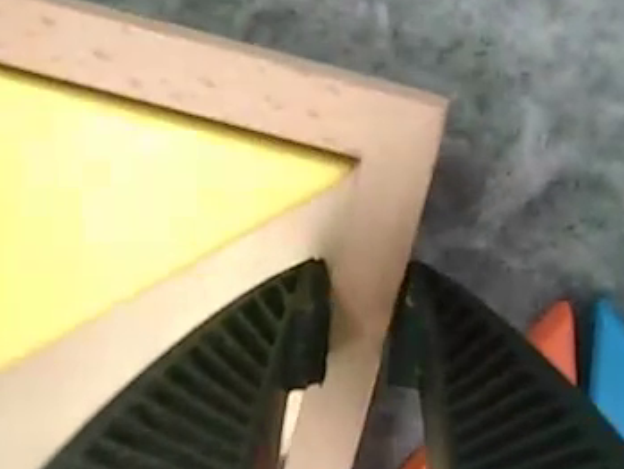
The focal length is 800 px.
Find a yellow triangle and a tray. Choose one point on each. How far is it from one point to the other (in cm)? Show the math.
Yellow triangle: at (59, 197), depth ~ 11.6 cm
Tray: at (93, 45), depth ~ 11.1 cm
Offset across the image ~ 2.2 cm
Depth offset = 11.6 - 11.1 = 0.5 cm
Distance = sqrt(offset across the image**2 + depth offset**2) = sqrt(2.2**2 + 0.5**2) = 2.3 cm
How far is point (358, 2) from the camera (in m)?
0.122
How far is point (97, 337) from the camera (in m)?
0.131
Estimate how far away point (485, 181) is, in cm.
12.8
